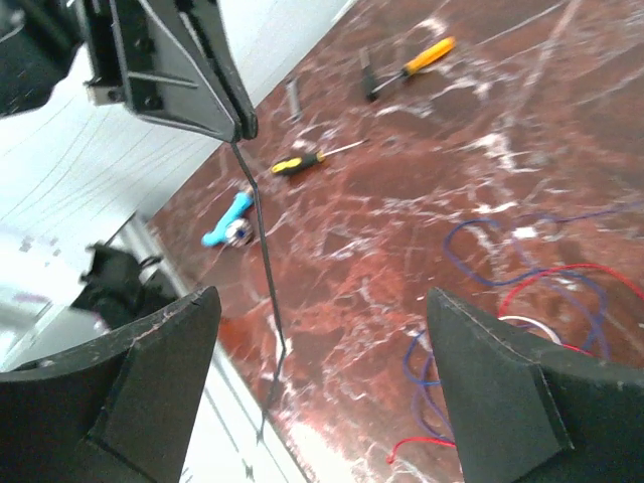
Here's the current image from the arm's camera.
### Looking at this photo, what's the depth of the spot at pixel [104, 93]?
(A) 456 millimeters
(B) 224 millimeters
(B) 224 millimeters

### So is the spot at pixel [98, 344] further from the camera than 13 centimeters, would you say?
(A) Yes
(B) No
(B) No

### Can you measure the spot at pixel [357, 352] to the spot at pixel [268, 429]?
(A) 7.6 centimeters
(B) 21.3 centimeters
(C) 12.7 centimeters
(C) 12.7 centimeters

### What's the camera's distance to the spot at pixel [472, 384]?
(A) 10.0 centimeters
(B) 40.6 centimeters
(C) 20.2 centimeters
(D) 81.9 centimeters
(A) 10.0 centimeters

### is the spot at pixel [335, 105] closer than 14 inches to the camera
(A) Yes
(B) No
(B) No

